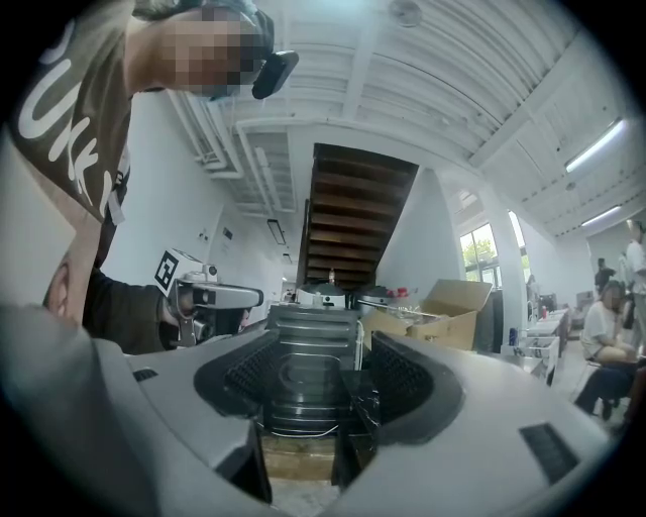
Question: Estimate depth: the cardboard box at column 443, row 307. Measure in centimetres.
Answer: 105cm.

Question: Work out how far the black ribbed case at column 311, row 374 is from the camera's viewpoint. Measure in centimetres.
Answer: 72cm.

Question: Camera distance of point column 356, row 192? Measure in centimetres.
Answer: 188cm.

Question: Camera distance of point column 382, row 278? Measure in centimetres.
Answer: 251cm.

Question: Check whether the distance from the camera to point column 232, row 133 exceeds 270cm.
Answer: No.

